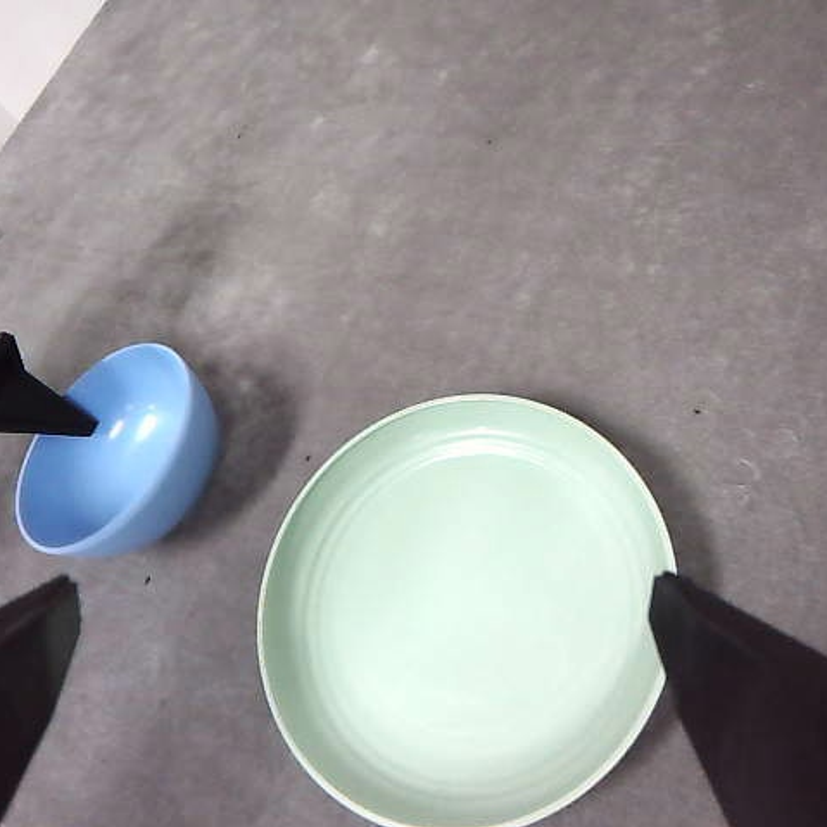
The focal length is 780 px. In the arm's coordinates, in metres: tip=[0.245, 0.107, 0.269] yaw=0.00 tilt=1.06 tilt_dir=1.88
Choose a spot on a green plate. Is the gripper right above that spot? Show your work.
Green plate: at (460, 660)
Going straight down, the gripper lands at: (660, 812)
Error right in the image ≈ -0.075 m
Error up in the image ≈ 0.066 m
Image right, in the arm's axes = (cos(yaw), sin(yaw)) = (cos(0.00), sin(0.00)) = (1.000, 0.000)
Image up, in the arm's axes = (-sin(yaw), cos(yaw)) = (0.000, 1.000)
Move = error right × image right + error up × image up = -0.075 × (1.000, 0.000) + 0.066 × (0.000, 1.000) = (-0.075, 0.066) m
Goal = tip + move = (0.245, 0.107) + (-0.075, 0.066) = (0.170, 0.173) m
Distance to move = √((-0.075)² + 0.066²) = 0.100 m
Lined up (within 0.02 m)? 0.100 ≥ 0.02, so no
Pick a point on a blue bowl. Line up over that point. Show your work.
Blue bowl: at (102, 492)
Going straight down, the gripper lands at: (660, 812)
Error right in the image ≈ -0.294 m
Error up in the image ≈ 0.190 m
Image right, in the arm's axes = (cos(yaw), sin(yaw)) = (cos(0.00), sin(0.00)) = (1.000, 0.000)
Image up, in the arm's axes = (-sin(yaw), cos(yaw)) = (0.000, 1.000)
Move = error right × image right + error up × image up = -0.294 × (1.000, 0.000) + 0.190 × (0.000, 1.000) = (-0.294, 0.190) m
Goal = tip + move = (0.245, 0.107) + (-0.294, 0.190) = (-0.049, 0.297) m
Distance to move = √((-0.294)² + 0.190²) = 0.350 m
Lined up to begin with (within 0.02 m)? 0.350 ≥ 0.02, so no
